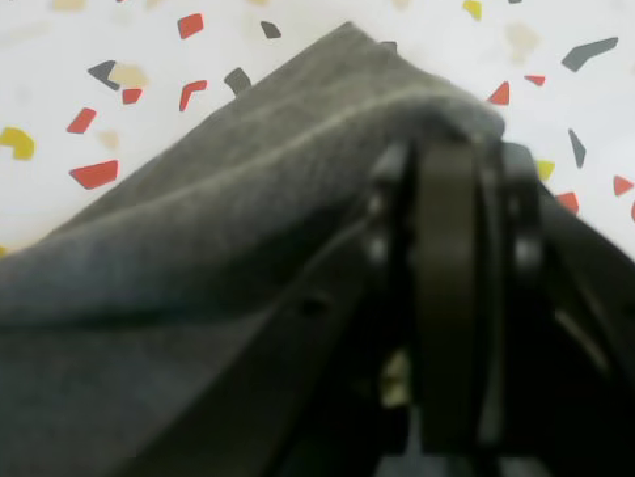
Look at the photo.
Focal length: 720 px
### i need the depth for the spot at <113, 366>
203 mm.

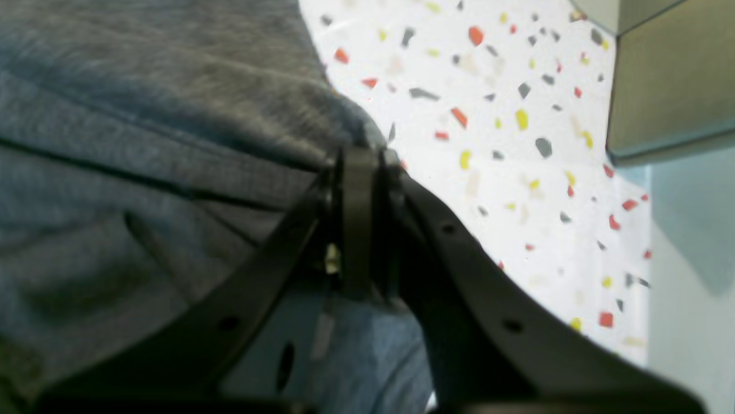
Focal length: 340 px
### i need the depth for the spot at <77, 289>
112 mm.

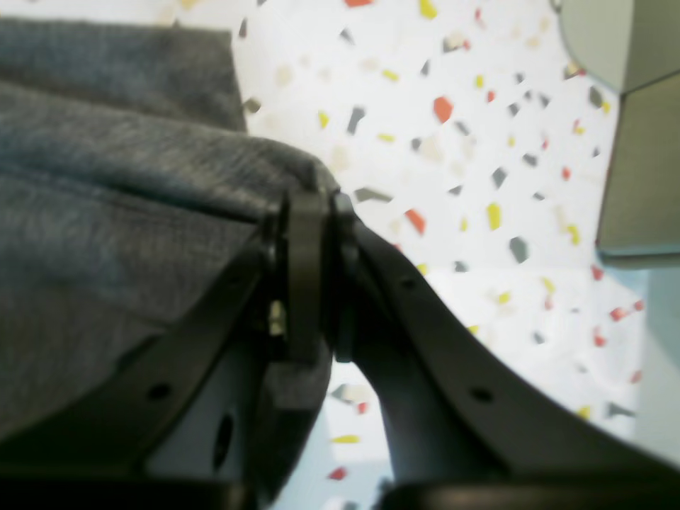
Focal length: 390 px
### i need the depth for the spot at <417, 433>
70 mm.

